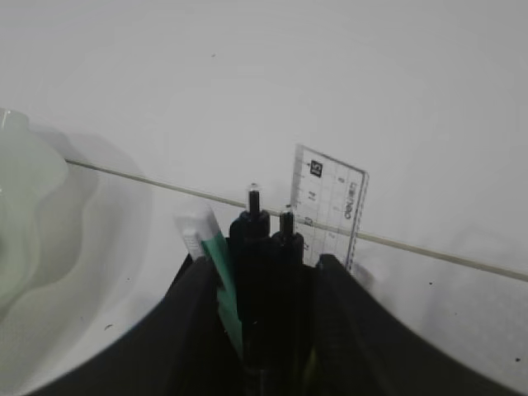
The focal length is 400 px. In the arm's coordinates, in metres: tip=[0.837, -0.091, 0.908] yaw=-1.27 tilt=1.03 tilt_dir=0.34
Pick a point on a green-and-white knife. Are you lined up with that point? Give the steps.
Green-and-white knife: pixel (206, 242)
Where the gripper would land, going straight down: (266, 304)
Error right in the image ≈ -0.021 m
Error up in the image ≈ 0.019 m
Image right, in the arm's axes = (cos(yaw), sin(yaw)) = (cos(-1.27), sin(-1.27)) = (0.296, -0.955)
Image up, in the arm's axes = (-sin(yaw), cos(yaw)) = (0.955, 0.296)
Move = error right × image right + error up × image up = -0.021 × (0.296, -0.955) + 0.019 × (0.955, 0.296) = (0.012, 0.026) m
Target = tip + move = (0.837, -0.091) + (0.012, 0.026) = (0.849, -0.065) m
Length of the move = √(0.012² + 0.026²) = 0.029 m
Lined up (within 0.02 m)? 0.029 ≥ 0.02, so no
